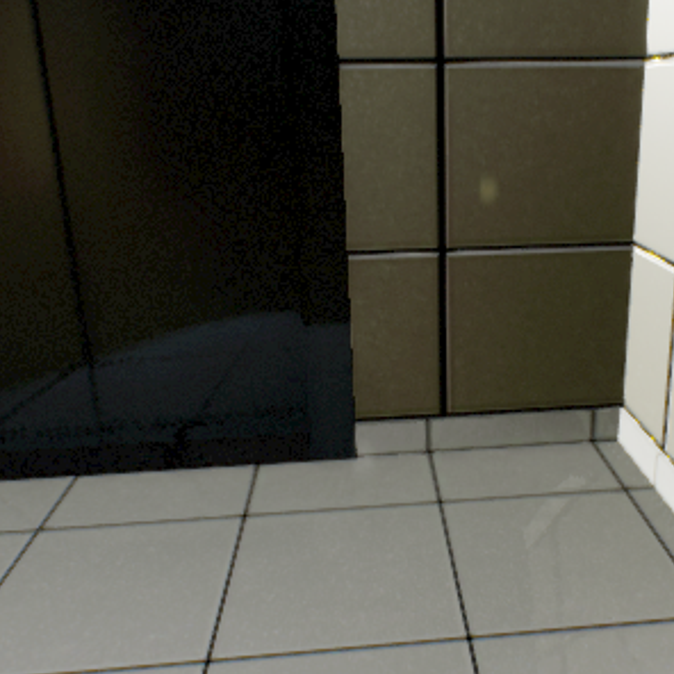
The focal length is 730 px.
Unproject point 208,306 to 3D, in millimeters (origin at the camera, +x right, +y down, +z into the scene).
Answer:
(-358, -94, 2188)

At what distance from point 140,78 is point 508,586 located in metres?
1.57

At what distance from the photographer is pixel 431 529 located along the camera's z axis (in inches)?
70.7

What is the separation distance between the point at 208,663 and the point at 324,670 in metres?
0.22

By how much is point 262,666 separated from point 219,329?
1.03 meters

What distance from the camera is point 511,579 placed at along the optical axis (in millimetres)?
1589

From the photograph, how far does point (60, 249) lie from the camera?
7.03 ft

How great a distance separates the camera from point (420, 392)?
2.14 metres

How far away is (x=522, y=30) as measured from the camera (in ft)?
5.93

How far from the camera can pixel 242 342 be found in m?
2.22

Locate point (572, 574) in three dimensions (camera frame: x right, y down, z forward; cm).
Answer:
(53, 53, 158)

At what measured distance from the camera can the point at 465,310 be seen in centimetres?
205

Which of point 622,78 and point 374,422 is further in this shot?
point 374,422

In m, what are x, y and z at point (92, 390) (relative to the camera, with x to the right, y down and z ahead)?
(-0.70, 0.15, 2.28)

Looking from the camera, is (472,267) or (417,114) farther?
(472,267)

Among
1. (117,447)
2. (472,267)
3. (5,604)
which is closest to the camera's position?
(5,604)

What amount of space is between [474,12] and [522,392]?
107 cm

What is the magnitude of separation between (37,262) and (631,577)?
175 centimetres

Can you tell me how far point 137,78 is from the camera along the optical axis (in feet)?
6.54

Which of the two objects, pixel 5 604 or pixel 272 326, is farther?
pixel 272 326

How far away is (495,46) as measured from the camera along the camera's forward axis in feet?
5.98

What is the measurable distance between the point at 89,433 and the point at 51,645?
858 mm

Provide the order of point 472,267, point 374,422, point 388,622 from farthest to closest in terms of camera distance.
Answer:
point 374,422
point 472,267
point 388,622
